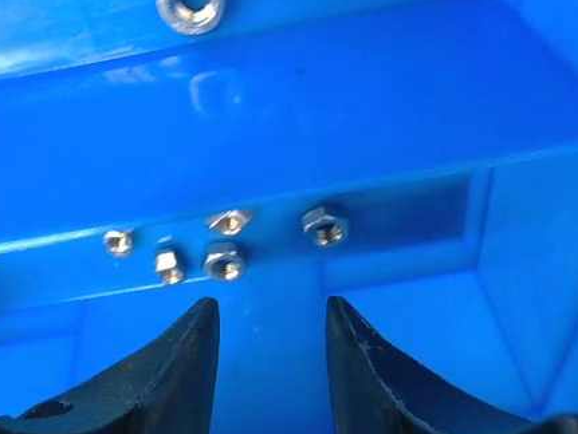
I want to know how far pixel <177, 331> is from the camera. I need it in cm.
About 11.1 centimeters from the camera.

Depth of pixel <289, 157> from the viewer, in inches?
3.8 inches.

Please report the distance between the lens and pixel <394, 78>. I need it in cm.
It's about 10.6 centimeters away.

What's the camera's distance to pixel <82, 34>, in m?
Maybe 0.122 meters.

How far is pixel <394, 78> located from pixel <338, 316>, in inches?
~2.2 inches

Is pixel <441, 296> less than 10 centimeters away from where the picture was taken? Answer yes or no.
no

